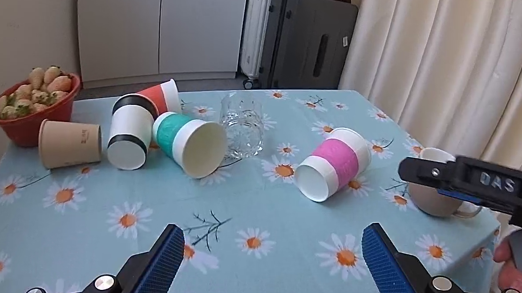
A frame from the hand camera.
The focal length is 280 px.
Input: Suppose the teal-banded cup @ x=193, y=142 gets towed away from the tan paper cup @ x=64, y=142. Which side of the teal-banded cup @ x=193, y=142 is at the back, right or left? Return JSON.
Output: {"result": "left"}
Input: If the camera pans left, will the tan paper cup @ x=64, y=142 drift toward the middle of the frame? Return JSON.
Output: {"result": "yes"}
